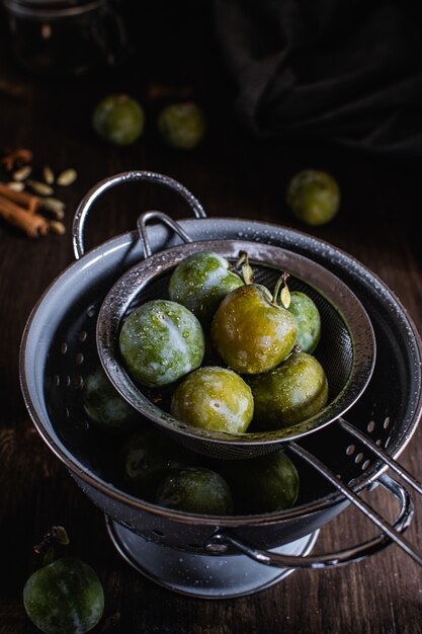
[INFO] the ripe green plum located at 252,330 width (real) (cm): 4.3
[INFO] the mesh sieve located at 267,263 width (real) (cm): 14.8
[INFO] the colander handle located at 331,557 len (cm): 9.2
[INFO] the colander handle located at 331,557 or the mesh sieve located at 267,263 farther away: mesh sieve
